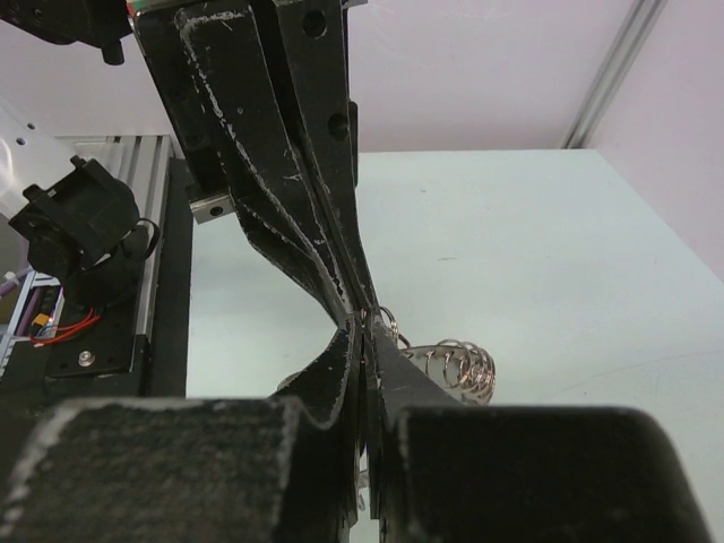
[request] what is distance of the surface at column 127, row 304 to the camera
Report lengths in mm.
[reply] 456 millimetres
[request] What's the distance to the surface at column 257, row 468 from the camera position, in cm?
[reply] 3.1 centimetres
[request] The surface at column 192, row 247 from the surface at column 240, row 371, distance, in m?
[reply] 0.188 metres
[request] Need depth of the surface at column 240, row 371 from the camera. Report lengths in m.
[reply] 0.435 metres
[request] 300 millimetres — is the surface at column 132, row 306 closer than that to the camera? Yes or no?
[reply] No
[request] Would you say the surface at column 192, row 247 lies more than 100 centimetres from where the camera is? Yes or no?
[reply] No
